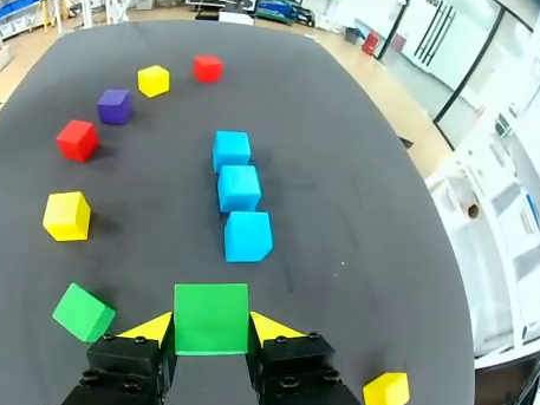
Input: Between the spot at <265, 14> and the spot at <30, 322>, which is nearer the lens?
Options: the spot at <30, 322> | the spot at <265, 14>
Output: the spot at <30, 322>
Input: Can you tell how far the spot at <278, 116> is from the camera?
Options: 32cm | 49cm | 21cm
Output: 32cm
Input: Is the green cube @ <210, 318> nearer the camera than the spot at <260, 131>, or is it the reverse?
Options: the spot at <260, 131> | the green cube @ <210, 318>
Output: the green cube @ <210, 318>
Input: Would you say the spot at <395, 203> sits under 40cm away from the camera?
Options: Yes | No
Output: Yes
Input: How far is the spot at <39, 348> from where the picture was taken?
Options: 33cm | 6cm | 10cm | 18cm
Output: 10cm
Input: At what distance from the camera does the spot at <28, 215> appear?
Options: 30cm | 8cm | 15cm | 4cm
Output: 15cm
